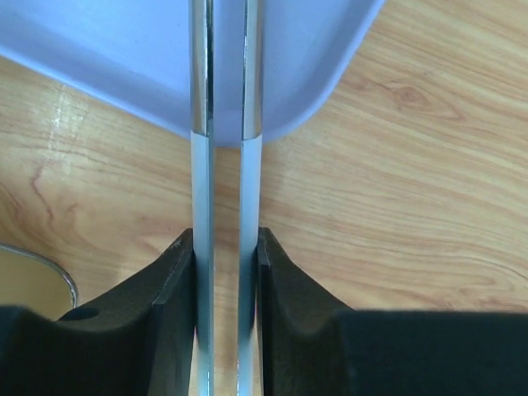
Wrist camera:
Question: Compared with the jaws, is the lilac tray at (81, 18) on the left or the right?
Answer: Left.

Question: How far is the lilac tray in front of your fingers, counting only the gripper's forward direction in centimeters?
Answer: Still 3.4 centimeters.

